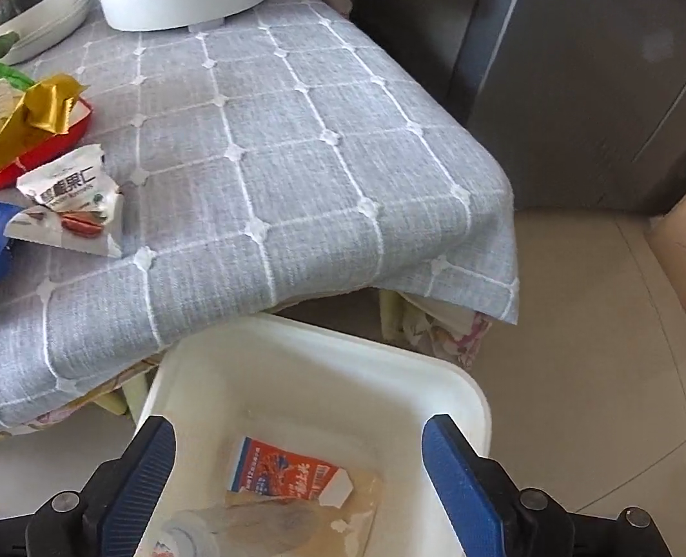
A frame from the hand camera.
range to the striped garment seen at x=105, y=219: not in the image
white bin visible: yep
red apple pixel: not in view
